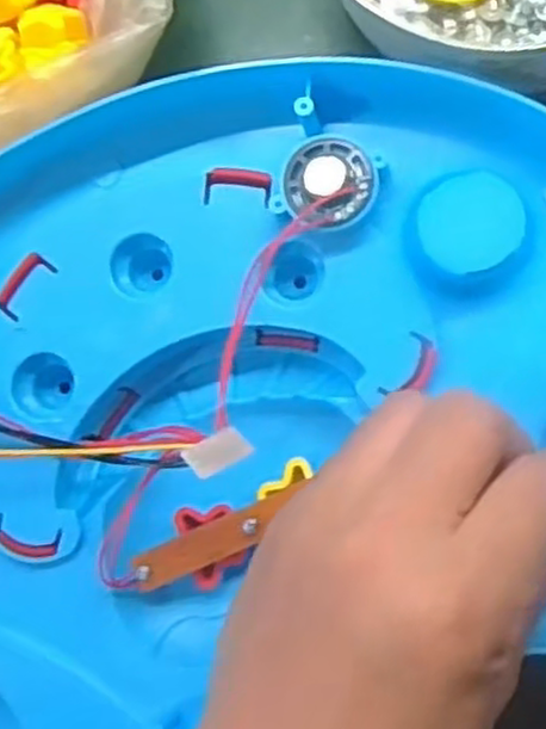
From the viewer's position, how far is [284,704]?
0.689ft

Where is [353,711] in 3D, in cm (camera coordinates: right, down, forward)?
(1.8, 7.6, 19.5)

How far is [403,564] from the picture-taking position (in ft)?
0.635

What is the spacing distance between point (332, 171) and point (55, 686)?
7.33 inches

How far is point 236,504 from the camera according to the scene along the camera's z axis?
0.963 feet

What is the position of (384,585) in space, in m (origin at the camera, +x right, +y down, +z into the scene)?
(0.025, 0.048, 0.192)

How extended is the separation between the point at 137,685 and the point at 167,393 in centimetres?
9.3

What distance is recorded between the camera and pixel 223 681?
23.4cm

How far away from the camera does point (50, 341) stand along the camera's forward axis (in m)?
0.296

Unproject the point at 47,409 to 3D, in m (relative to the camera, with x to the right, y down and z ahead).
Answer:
(-0.074, 0.015, 0.300)

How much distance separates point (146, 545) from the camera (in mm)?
286

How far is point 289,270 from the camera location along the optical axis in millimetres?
295

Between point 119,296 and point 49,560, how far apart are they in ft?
0.285

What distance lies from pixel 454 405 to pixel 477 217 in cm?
6.9

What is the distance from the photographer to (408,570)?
192mm

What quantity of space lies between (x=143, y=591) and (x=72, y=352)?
8.0 cm

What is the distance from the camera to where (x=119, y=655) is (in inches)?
11.29
